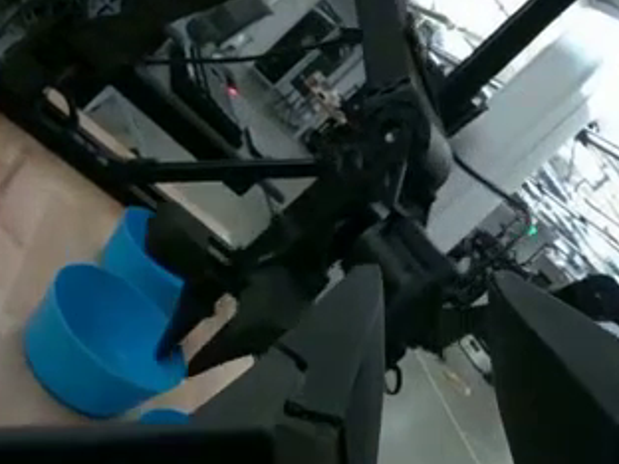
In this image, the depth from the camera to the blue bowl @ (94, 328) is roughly 44.0 cm.
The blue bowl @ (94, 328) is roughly 9.5 cm across.
